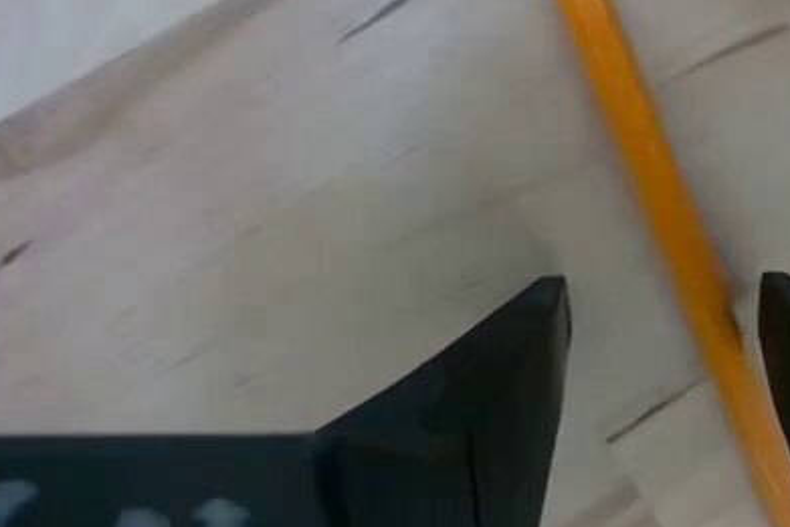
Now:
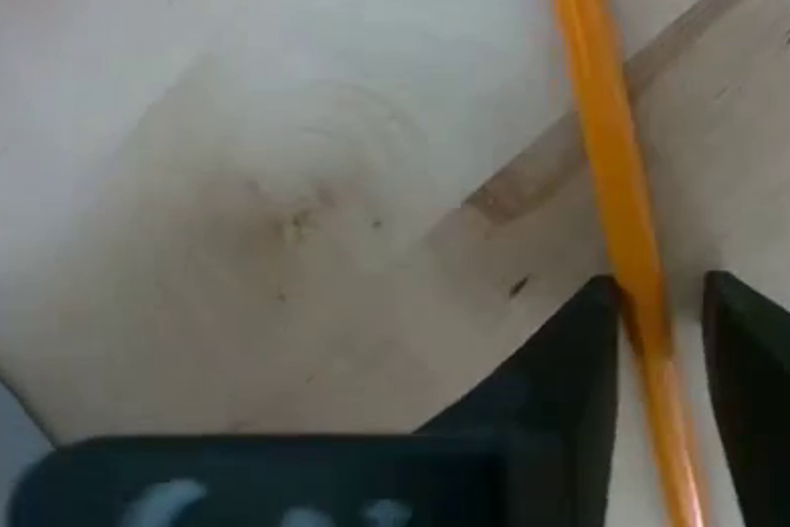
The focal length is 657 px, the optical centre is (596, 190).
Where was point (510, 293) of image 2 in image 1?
[1, 261]
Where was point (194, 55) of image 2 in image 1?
out of view
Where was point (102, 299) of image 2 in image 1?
out of view
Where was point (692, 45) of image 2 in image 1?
[243, 23]
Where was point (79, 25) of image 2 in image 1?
out of view
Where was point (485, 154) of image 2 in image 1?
out of view
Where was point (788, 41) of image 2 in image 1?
[342, 38]
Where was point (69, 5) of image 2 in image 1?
out of view
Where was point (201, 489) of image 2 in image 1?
on the gripper
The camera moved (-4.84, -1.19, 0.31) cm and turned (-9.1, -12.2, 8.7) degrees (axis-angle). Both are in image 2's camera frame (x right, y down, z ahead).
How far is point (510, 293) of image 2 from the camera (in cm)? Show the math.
Match in image 1: (1, 261)
Lens distortion: too large to triangulate
Estimated depth ≈ 10.7 cm
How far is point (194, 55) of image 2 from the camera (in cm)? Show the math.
Match in image 1: out of view, so can't triangulate
Estimated depth ≈ 9.8 cm
